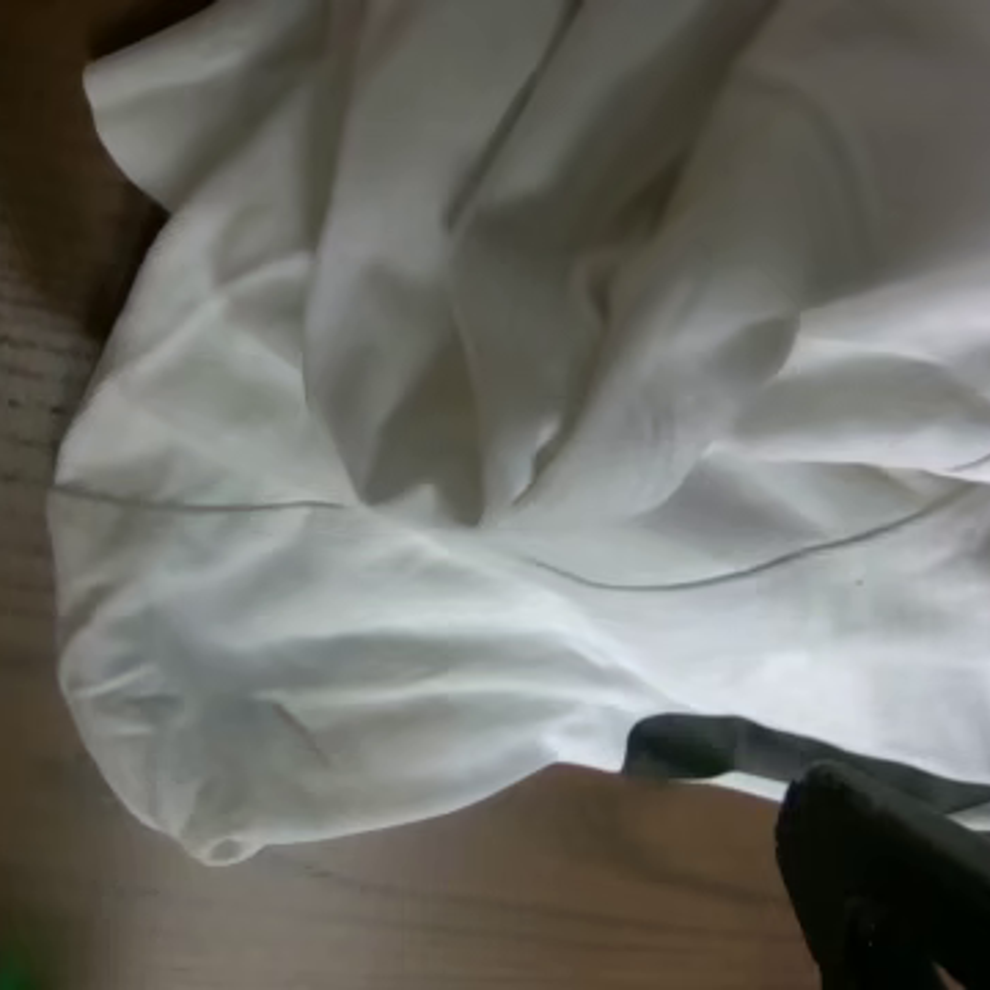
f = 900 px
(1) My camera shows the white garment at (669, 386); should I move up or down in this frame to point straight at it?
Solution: Up
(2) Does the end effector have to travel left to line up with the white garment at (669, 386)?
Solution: No
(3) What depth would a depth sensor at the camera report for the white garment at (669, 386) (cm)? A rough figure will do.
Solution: 8 cm
